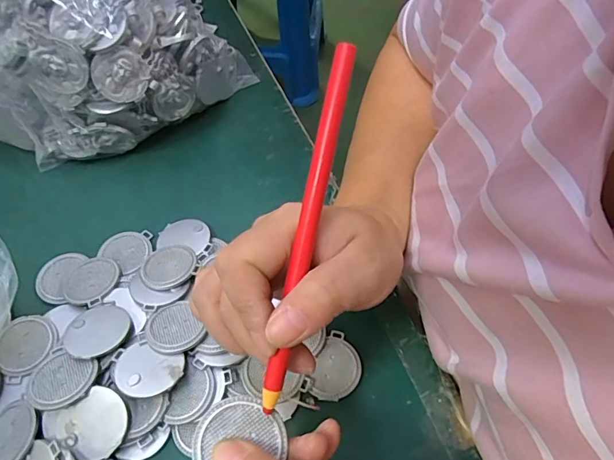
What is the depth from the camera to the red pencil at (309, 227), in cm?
19.5
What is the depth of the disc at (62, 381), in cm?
27.3
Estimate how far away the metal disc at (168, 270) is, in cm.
33.0
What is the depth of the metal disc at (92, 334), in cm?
29.7
